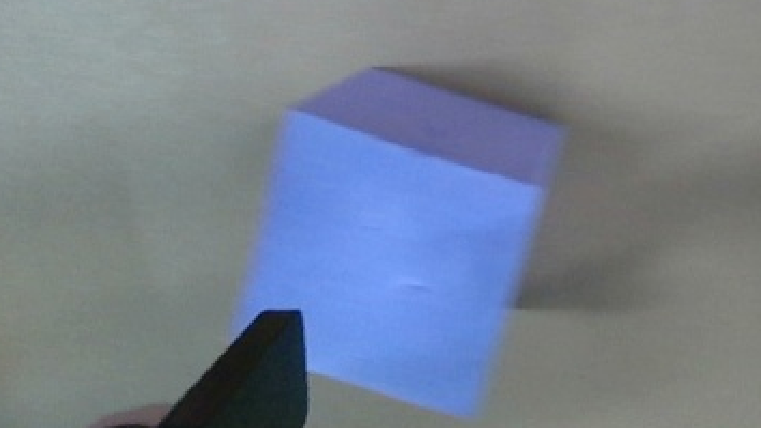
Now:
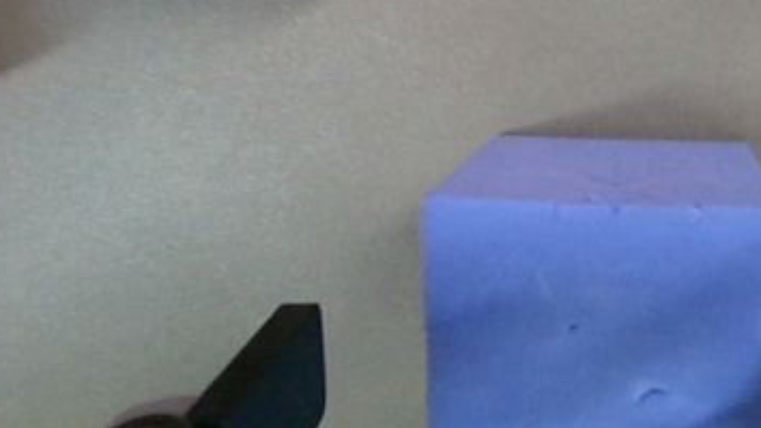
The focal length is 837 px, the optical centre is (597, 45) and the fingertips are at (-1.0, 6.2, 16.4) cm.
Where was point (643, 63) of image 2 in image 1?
[485, 39]
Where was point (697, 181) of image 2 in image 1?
[495, 149]
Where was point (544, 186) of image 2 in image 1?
[380, 122]
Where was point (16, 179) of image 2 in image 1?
out of view
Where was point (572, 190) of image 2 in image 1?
[400, 131]
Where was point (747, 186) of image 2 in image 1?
[528, 163]
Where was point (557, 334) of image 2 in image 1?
[358, 230]
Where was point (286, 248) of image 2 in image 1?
[169, 114]
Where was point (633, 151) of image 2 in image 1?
[456, 107]
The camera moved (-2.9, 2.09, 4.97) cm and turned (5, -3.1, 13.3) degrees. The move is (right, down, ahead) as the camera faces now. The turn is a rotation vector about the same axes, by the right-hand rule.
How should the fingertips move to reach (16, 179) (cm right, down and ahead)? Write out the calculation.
In image 1: out of view, so can't triangulate
Depth ≈ 20.8 cm
Right of the camera ≈ -14.7 cm
Down from the camera ≈ 3.4 cm
Offset = (right, down, depth) - fingertips = (-14.7, 3.4, 20.8) - (-1.0, 6.2, 16.4) = (-13.7, -2.8, 4.4) cm
Would the fingertips close on that exact spot? no
